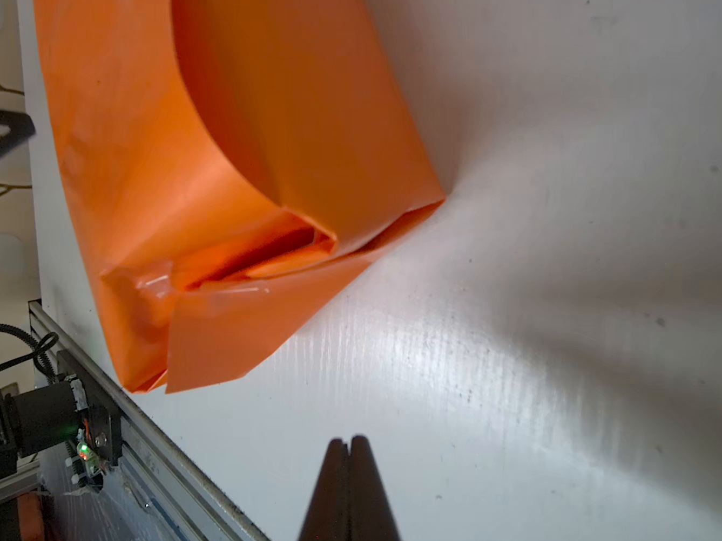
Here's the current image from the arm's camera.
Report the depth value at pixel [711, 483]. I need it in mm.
101
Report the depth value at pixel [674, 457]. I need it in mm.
105
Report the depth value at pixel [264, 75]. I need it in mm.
79
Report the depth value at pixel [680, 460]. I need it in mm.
104
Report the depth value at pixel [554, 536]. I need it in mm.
128
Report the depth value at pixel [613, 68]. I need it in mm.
98
